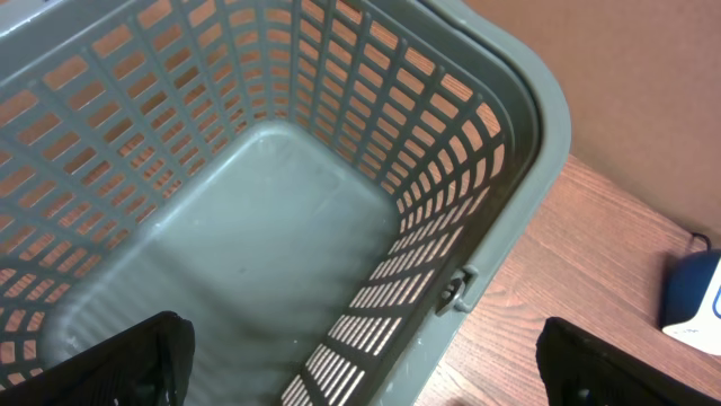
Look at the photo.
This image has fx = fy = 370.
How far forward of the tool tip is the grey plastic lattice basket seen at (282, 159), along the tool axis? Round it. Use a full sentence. Along the tool axis, the grey plastic lattice basket seen at (282, 159) sits beyond the tool tip by 38 cm.
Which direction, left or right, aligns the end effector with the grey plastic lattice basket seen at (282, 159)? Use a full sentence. To center on the grey plastic lattice basket seen at (282, 159), the arm must translate left.
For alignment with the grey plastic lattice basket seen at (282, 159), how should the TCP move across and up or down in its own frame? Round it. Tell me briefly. Shift 10 cm left and 8 cm down.
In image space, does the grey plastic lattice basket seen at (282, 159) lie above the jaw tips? Yes.
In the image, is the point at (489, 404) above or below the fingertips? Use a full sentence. The point at (489, 404) appears below the fingertips in the image.
